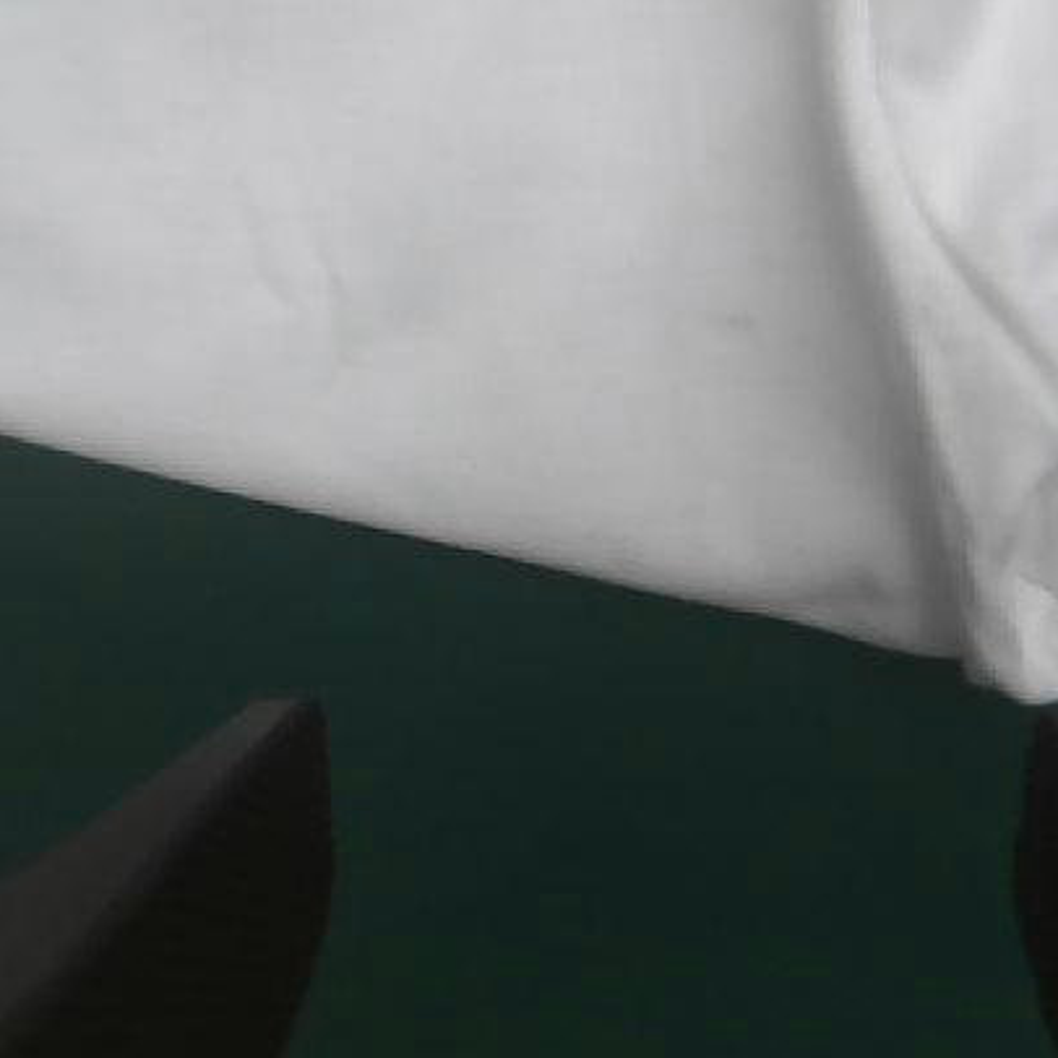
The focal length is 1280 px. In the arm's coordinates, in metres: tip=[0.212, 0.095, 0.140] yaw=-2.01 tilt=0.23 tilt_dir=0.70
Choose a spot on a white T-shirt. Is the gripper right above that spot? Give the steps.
White T-shirt: pixel (796, 256)
Where the gripper would land: (765, 577)
Gap right in the image ≈ 0.002 m
Gap up in the image ≈ 0.045 m
Image right, in the arm's axes = (cos(yaw), sin(yaw)) = (cos(-2.01), sin(-2.01)) = (-0.425, -0.905)
Image up, in the arm's axes = (-sin(yaw), cos(yaw)) = (0.905, -0.425)
Move = gap right × image right + gap up × image up = 0.002 × (-0.425, -0.905) + 0.045 × (0.905, -0.425) = (0.040, -0.021) m
Goal = tip + move = (0.212, 0.095) + (0.040, -0.021) = (0.252, 0.074) m
Length of the move = √(0.040² + (-0.021)²) = 0.045 m
Lined up (within 0.02 m)? 0.045 ≥ 0.02, so no
